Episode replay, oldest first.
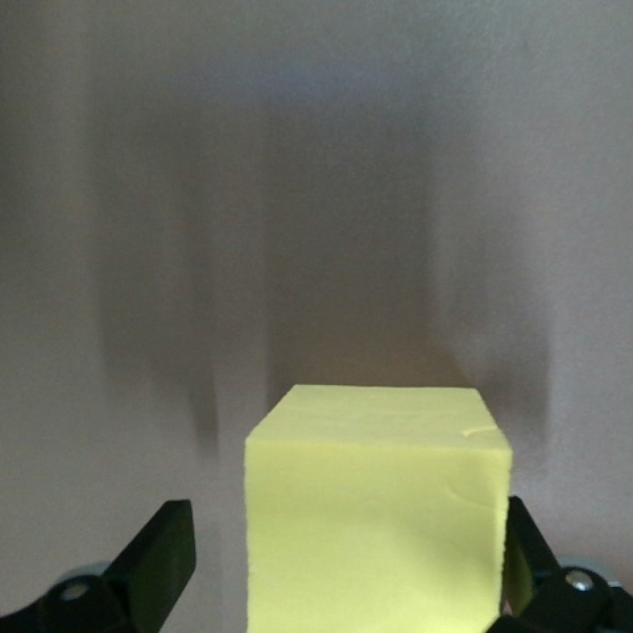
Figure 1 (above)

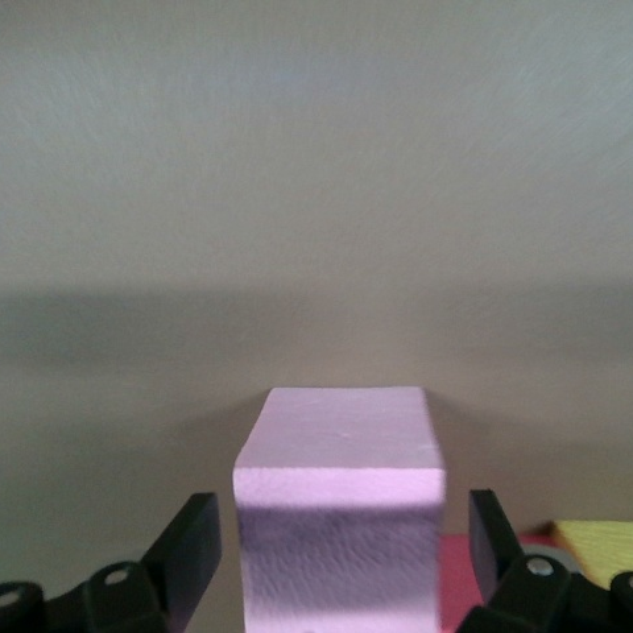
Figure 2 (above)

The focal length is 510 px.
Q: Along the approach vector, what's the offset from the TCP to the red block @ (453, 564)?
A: 0.033 meters
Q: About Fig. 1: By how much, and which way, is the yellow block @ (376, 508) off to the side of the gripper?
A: 0.010 meters to the right
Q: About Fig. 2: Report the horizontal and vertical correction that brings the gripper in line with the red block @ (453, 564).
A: 0.041 meters to the right and 0.043 meters down
